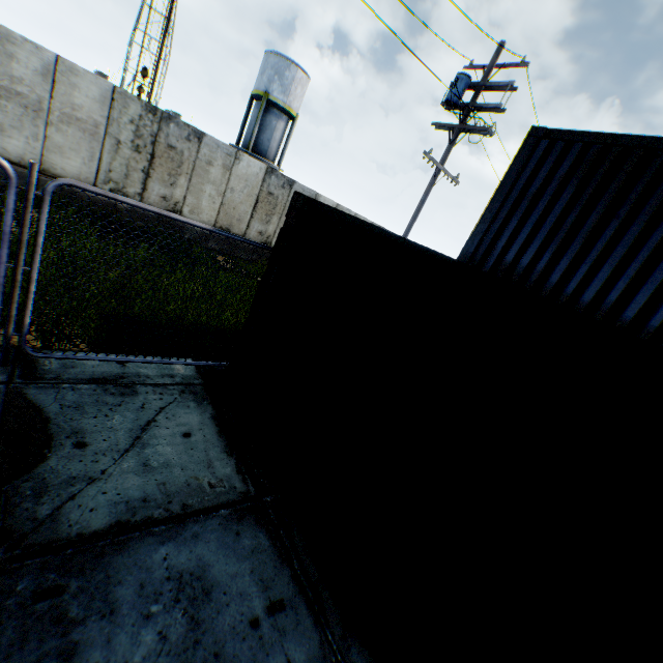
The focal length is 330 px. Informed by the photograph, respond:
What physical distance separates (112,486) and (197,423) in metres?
1.22

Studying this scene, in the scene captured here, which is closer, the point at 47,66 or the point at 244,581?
the point at 244,581

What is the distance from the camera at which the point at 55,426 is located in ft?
10.7

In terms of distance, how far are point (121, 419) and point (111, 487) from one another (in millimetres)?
916

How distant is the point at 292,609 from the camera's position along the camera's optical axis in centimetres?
271

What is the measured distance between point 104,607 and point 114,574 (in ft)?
0.69

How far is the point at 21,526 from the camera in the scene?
243cm

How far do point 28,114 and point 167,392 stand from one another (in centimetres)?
945

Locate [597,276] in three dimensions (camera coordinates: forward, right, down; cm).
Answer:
(537, 431, -90)

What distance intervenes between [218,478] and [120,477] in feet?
2.96

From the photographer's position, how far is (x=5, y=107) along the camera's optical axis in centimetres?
827

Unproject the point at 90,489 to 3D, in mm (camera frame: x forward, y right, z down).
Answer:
(2875, -2089, 1370)

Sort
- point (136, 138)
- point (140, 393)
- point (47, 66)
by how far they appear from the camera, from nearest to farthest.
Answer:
1. point (140, 393)
2. point (47, 66)
3. point (136, 138)

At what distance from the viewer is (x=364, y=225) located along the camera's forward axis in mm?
3424

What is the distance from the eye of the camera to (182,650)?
86.9 inches

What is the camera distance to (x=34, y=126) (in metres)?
8.70

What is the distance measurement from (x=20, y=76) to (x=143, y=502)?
11.1 metres

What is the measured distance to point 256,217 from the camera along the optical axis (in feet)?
43.2

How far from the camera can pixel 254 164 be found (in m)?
12.1

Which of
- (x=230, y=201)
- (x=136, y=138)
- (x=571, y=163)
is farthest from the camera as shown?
(x=230, y=201)

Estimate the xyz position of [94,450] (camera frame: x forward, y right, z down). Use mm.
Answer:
(3221, -2300, 1152)

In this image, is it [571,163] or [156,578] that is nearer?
[156,578]

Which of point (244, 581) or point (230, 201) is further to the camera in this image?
point (230, 201)
